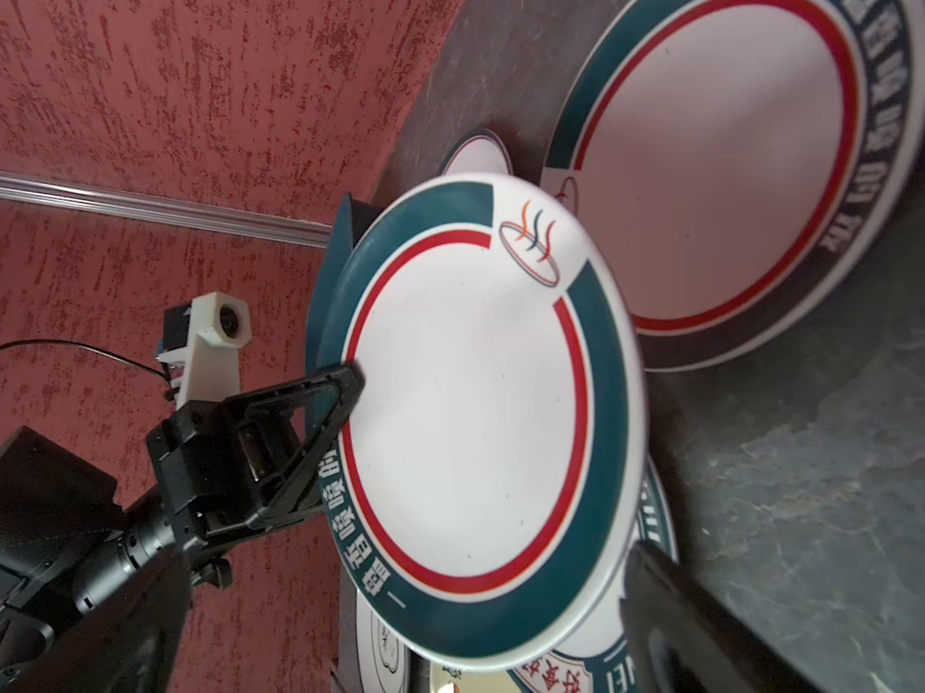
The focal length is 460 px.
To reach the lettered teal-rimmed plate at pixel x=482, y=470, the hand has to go right.
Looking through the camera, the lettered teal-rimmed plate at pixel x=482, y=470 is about 0.184m away.
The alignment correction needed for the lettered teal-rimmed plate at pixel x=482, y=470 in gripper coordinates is 0.035m to the right and 0.049m down.
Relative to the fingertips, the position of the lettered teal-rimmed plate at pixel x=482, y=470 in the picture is higher.
